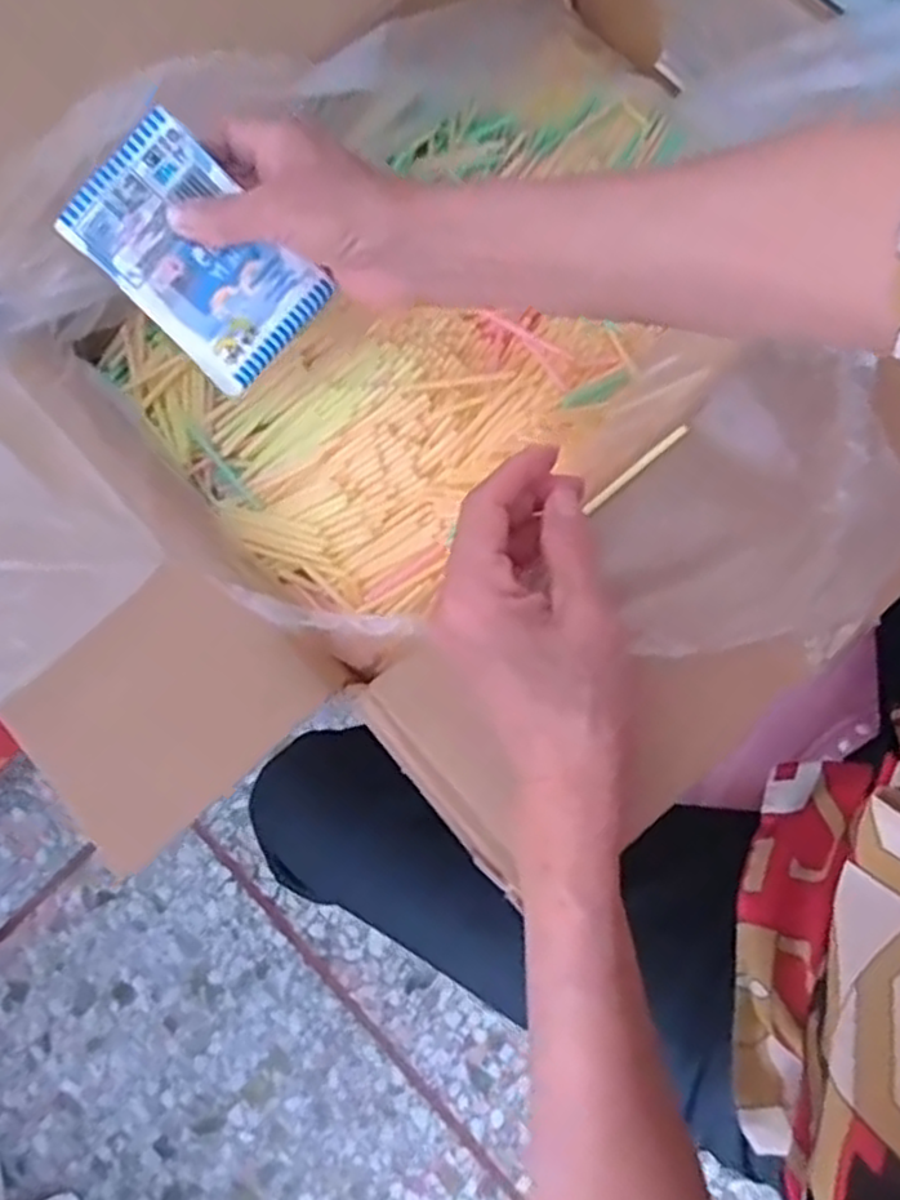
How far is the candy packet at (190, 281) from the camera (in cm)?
39.8
